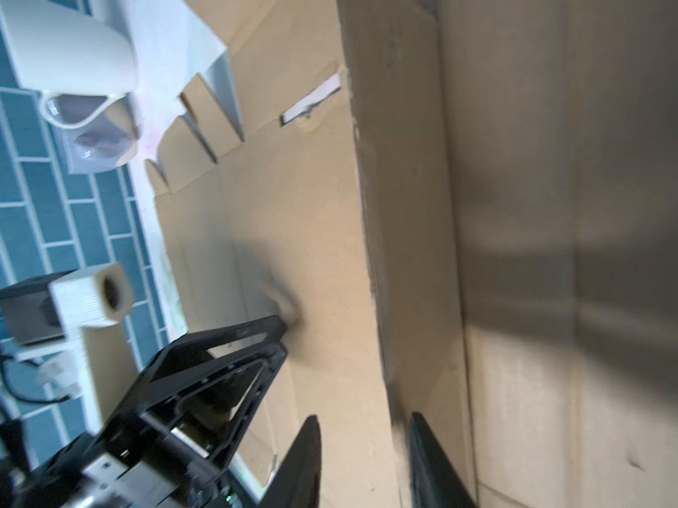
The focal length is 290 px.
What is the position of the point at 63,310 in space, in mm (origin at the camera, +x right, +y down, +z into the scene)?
(-146, 28, 163)

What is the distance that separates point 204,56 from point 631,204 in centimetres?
29.3

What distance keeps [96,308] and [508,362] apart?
0.211 metres

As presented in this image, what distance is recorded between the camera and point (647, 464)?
0.267 feet

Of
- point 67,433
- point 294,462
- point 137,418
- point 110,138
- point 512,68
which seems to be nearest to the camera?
point 294,462

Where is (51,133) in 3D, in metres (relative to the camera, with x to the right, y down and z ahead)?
(-0.466, -0.184, 0.515)

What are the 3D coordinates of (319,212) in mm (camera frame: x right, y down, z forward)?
(-10, -22, 168)

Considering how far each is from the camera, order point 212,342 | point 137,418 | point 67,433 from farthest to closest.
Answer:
point 67,433 → point 212,342 → point 137,418

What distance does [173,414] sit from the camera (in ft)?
0.550

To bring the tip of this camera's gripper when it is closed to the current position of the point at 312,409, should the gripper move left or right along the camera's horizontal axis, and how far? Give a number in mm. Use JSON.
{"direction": "left", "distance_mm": 25}

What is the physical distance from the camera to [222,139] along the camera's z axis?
0.233 m

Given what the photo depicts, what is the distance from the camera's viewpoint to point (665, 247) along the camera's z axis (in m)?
0.072

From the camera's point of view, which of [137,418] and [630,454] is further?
[137,418]

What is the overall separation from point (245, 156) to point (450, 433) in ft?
0.675

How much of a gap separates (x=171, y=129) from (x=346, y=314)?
0.861ft

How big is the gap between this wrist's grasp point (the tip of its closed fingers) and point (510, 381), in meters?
0.066

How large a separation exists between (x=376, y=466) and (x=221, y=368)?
0.113 m

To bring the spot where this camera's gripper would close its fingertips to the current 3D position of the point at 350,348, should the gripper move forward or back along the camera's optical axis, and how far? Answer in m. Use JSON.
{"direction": "forward", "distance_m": 0.079}

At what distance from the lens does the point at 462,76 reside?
104 mm

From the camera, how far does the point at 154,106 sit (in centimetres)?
36.4

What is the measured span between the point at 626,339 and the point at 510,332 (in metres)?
0.033

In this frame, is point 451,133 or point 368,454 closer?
point 451,133

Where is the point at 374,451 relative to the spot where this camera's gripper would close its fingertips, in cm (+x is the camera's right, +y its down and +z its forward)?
(1.7, 6.3, 8.3)

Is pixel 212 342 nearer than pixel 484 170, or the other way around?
pixel 484 170

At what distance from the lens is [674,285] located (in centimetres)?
7.2

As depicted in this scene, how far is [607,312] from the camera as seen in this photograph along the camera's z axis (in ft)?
0.273

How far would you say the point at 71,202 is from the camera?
53.2 cm
